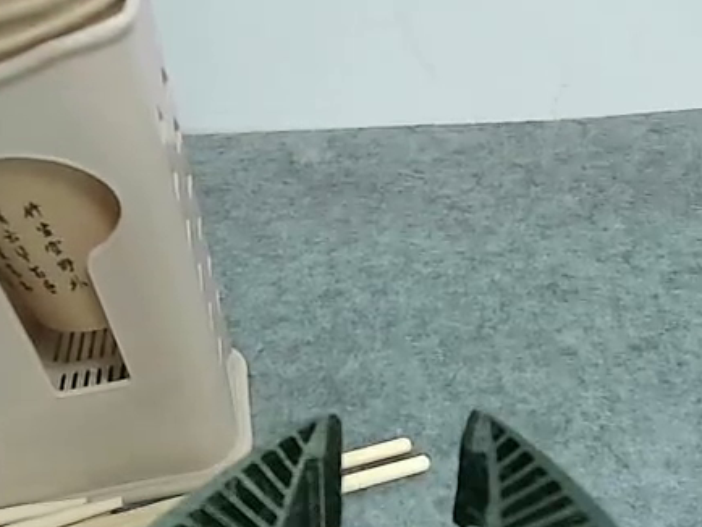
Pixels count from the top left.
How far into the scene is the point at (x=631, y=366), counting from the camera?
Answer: Its depth is about 28 cm.
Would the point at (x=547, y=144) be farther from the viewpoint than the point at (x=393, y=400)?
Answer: yes
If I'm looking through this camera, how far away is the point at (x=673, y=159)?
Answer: 41 cm.
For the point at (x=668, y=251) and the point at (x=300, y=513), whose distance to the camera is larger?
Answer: I'd go with the point at (x=668, y=251).
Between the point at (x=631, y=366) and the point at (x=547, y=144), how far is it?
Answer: My estimate is 19 cm.
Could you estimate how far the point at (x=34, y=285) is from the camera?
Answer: Depth: 20 cm.
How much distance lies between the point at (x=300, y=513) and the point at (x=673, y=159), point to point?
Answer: Best guess: 37 cm.
